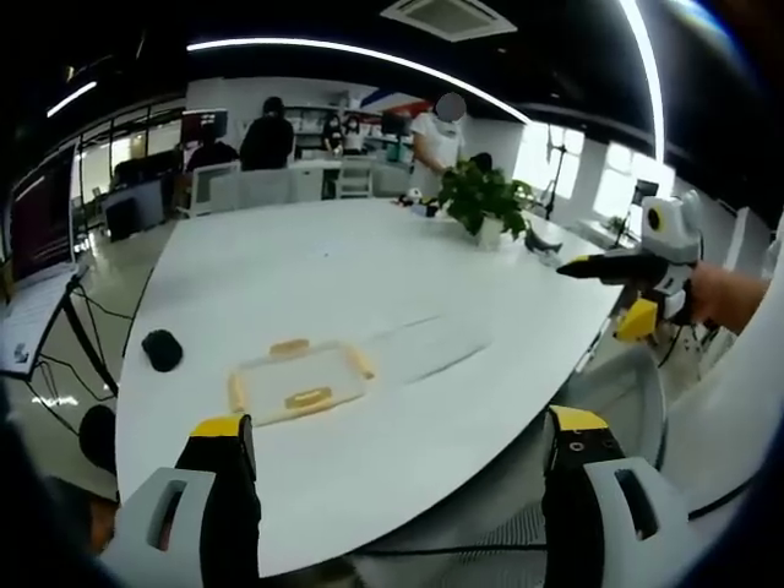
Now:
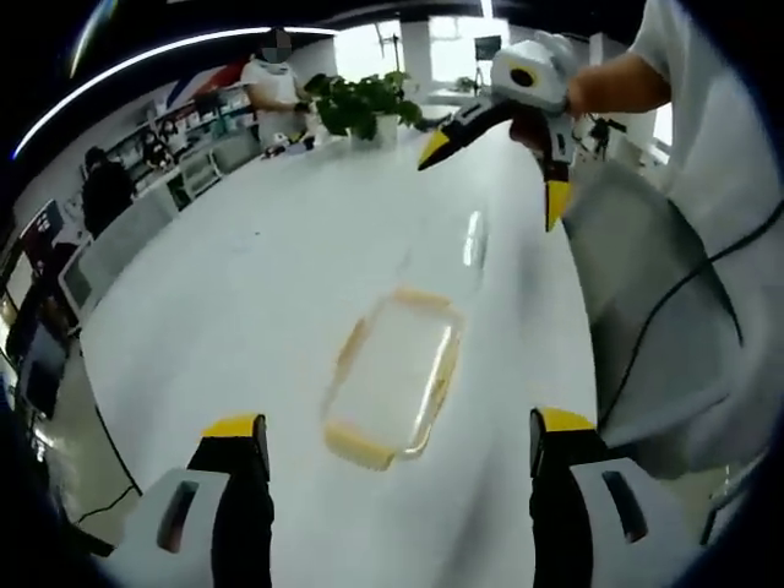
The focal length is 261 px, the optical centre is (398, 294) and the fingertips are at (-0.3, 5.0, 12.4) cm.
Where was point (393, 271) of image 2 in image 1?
[372, 335]
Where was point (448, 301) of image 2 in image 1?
[372, 377]
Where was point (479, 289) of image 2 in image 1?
[412, 383]
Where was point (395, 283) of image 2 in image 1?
[361, 342]
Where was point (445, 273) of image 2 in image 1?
[402, 360]
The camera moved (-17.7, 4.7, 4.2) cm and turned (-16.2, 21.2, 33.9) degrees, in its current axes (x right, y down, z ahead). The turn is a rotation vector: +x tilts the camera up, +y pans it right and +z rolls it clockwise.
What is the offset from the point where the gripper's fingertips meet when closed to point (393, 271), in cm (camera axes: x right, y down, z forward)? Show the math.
Same point in image 1: (372, 335)
Lens distortion: small
Without the rotation = (372, 335) rotated by (16.2, -21.2, -33.9) degrees = (281, 303)
Parallax in x = 281 - 393 = -112 px
Pixels from centre = 281 - 398 = -117 px
Depth = (focal length · move right - pixels from centre · move ahead) / parallax = (261 · (-17.7) - (-117) · 4.2) / (-112) = (-4619.7 - (-491.4)) / (-112) = -4128.3 / (-112) = 36.9 cm
Right of the camera = (x - centre x) · depth / focal length = (393 - 398) · 36.9 / 261 = -0.7 cm
Down from the camera = (y - centre y) · depth / focal length = (271 - 294) · 36.9 / 261 = -3.3 cm
Offset = (right, down, depth) - fingertips = (-0.7, -3.3, 36.9) - (-0.3, 5.0, 12.4) = (-0.4, -8.3, 24.5) cm
Is that point where the fingertips would close? no
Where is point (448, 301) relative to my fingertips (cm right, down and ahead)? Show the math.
Same point in image 1: (372, 377)
Lens distortion: small
Without the rotation = (372, 377) rotated by (16.2, -21.2, -33.9) degrees = (309, 336)
Parallax in x = 309 - 448 = -139 px
Pixels from centre = 309 - 398 = -89 px
Depth = (focal length · move right - pixels from centre · move ahead) / parallax = (261 · (-17.7) - (-89) · 4.2) / (-139) = (-4619.7 - (-373.8)) / (-139) = -4245.9 / (-139) = 30.5 cm
Right of the camera = (x - centre x) · depth / focal length = (448 - 398) · 30.5 / 261 = 5.8 cm
Down from the camera = (y - centre y) · depth / focal length = (301 - 294) · 30.5 / 261 = 0.8 cm
Offset = (right, down, depth) - fingertips = (5.8, 0.8, 30.5) - (-0.3, 5.0, 12.4) = (6.1, -4.2, 18.1) cm
Is that point where the fingertips would close? no
